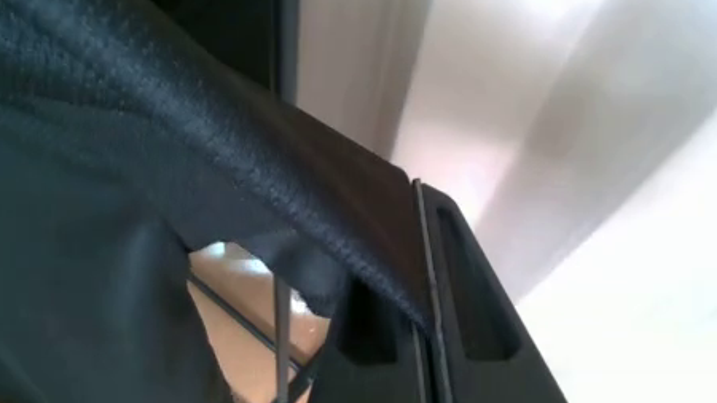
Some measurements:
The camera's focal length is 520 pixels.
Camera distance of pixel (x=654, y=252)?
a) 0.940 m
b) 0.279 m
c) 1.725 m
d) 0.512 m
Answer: d) 0.512 m
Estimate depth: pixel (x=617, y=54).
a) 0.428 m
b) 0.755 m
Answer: a) 0.428 m
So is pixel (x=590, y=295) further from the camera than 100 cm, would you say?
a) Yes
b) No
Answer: b) No
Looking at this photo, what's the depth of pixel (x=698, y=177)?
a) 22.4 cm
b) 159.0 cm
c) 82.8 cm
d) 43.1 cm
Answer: d) 43.1 cm
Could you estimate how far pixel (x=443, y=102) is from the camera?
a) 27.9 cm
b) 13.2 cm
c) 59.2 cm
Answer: c) 59.2 cm
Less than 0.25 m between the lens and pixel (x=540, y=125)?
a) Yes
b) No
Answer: b) No
